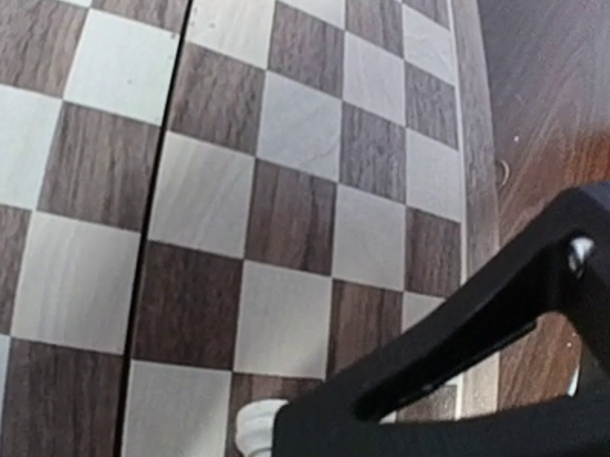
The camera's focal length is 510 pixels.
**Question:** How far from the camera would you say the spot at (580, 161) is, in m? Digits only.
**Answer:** 0.317

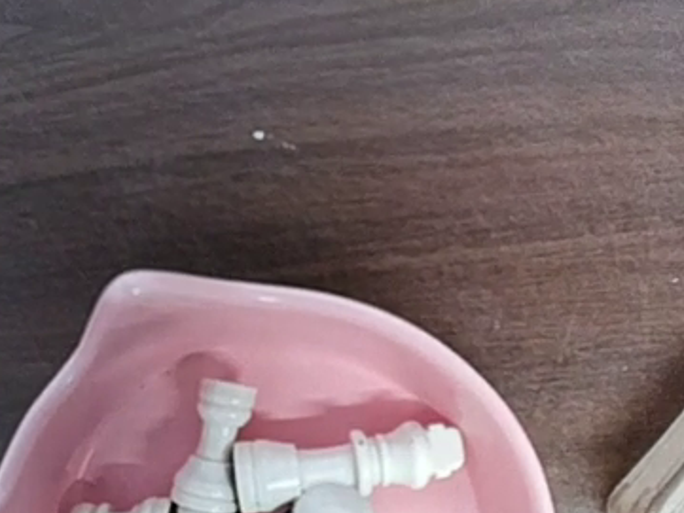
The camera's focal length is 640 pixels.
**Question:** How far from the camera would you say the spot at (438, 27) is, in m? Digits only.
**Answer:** 0.195

